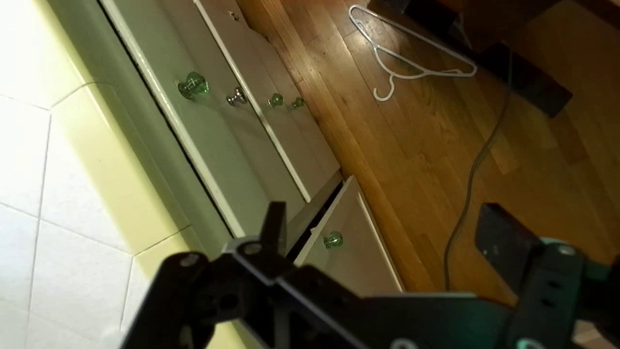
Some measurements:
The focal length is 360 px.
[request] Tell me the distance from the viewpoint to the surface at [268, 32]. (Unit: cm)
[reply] about 118.2cm
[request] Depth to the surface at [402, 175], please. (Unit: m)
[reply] about 1.163m
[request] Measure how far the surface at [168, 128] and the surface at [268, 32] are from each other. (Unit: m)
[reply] about 0.878m
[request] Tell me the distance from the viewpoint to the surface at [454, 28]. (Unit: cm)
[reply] about 90.2cm
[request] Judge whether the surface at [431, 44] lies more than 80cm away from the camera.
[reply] yes
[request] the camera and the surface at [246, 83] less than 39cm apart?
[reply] no
